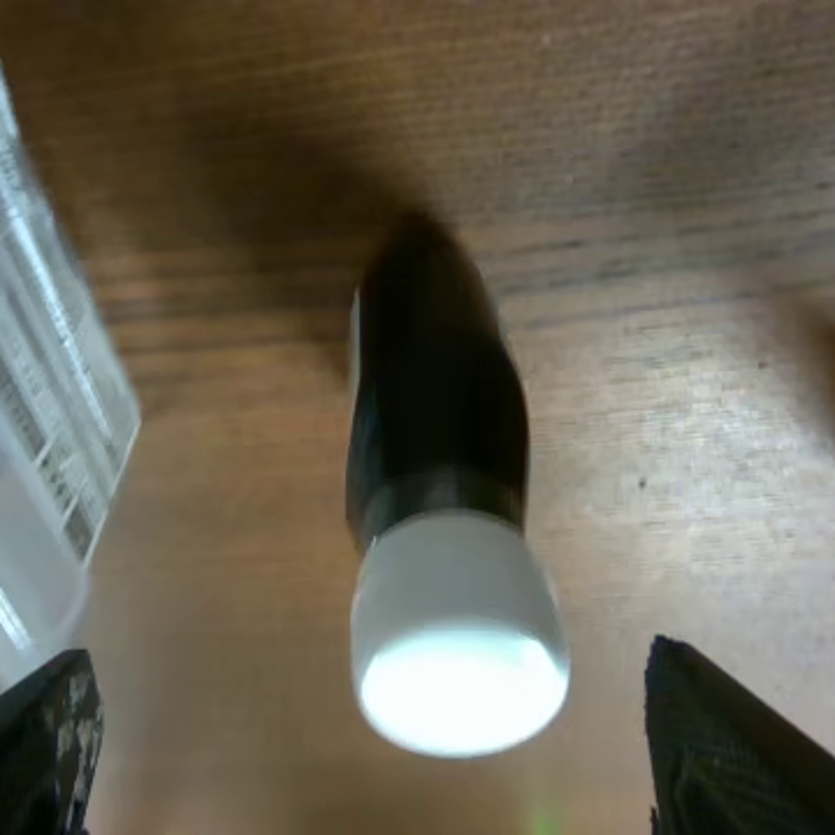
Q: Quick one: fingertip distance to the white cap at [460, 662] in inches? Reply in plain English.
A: The distance separating the white cap at [460, 662] from the fingertips is 0.6 in.
